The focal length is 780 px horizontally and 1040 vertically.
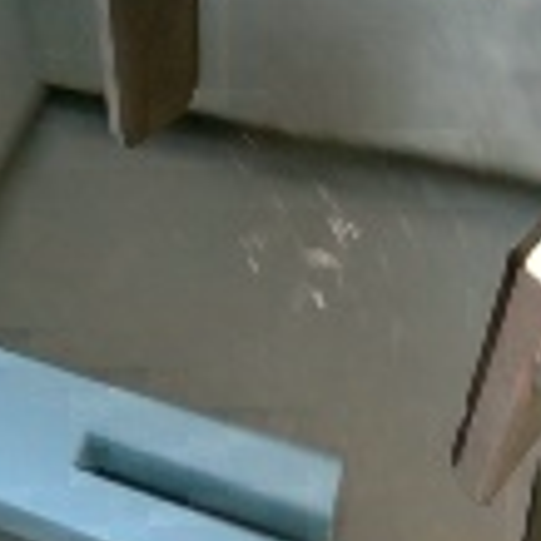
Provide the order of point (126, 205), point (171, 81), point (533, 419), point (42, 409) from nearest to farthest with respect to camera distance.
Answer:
point (533, 419) → point (171, 81) → point (42, 409) → point (126, 205)

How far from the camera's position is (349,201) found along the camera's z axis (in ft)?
1.009

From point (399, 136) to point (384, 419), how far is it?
96mm

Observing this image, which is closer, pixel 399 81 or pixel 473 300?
pixel 473 300

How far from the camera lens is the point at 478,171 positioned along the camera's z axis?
11.99 inches

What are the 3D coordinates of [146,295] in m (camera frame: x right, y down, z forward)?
(-0.045, 0.007, 0.281)

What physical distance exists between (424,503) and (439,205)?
104mm

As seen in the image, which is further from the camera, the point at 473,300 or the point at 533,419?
the point at 473,300

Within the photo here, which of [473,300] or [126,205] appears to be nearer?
[473,300]

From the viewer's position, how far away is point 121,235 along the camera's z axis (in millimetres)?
298

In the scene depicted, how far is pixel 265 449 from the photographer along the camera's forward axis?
0.738 feet

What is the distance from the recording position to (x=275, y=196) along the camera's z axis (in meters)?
0.310

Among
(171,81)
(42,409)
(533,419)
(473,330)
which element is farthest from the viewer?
(473,330)

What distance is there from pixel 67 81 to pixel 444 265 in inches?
6.57

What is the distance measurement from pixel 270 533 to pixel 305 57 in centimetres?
15.3

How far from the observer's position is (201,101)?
324 millimetres

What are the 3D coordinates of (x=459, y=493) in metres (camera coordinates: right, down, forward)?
(0.057, 0.051, 0.233)

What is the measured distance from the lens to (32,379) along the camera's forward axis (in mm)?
241

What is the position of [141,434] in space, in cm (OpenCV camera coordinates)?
(-3.8, 3.7, 22.8)

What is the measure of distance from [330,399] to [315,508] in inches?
1.77

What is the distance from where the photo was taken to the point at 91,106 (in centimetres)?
34.3

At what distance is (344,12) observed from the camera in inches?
12.34

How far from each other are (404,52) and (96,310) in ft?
0.452
